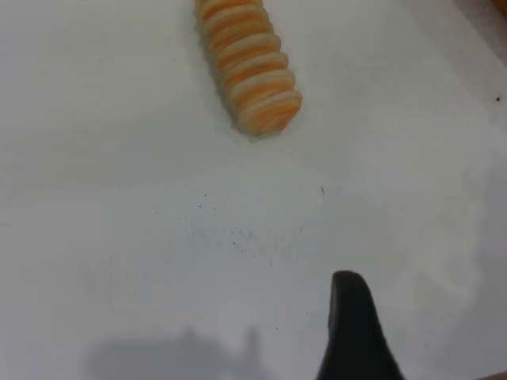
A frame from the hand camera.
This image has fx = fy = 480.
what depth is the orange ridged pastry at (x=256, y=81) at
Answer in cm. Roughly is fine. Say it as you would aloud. Forty centimetres
